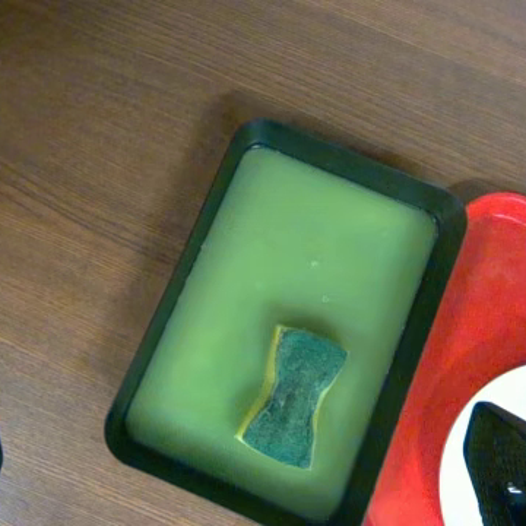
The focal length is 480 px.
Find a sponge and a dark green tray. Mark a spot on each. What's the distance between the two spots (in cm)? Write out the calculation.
Sponge: at (304, 358), depth ≈ 35.0 cm
Dark green tray: at (262, 132), depth ≈ 37.7 cm
Difference across the image ≈ 17.7 cm
Depth difference = 37.7 − 35.0 = 2.7 cm
Straight-line distance = √(difference across the image² + depth difference²) = √(17.7² + 2.7²) = 17.9 cm
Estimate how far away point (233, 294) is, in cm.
37.4
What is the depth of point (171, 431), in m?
0.354
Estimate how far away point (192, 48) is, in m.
0.418
